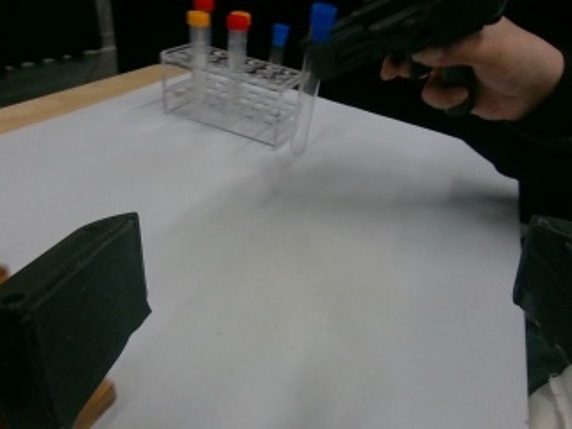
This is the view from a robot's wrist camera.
The surface at column 174, row 33 lies at roughly 142.9 cm from the camera.
The z-distance from the camera to the surface at column 59, row 42 is 221.6 cm.
The surface at column 229, row 185 sits 37.6 cm from the camera.
The surface at column 174, row 33 and the surface at column 59, row 42 sit about 121.8 cm from each other.
Given the surface at column 65, row 56 and the surface at column 249, row 269, the farther one from the lens is the surface at column 65, row 56.
The camera sees the surface at column 254, row 399 at a depth of 21.1 cm.
